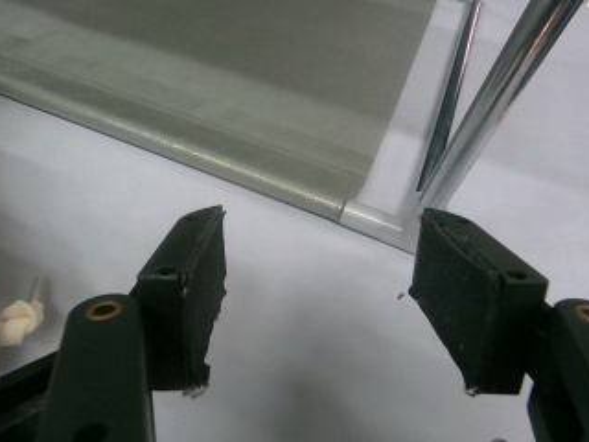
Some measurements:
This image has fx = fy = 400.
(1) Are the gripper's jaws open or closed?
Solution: The jaws are open, with a wide gap between them.
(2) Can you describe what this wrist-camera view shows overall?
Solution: A black two-fingered gripper reaches in from the bottom of the view over a plain white surface. Beyond it is a grey-green sheet of fabric attached to a metal frame with shiny tubes at the right. A small cream-coloured object lies at the left edge.
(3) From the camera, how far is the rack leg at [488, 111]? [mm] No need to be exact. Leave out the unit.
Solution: 113
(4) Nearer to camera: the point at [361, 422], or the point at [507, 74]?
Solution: point at [507, 74]
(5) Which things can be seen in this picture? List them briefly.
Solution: Gripper fingers, grey-green fabric, metal tubes, white surface, small cream-coloured object
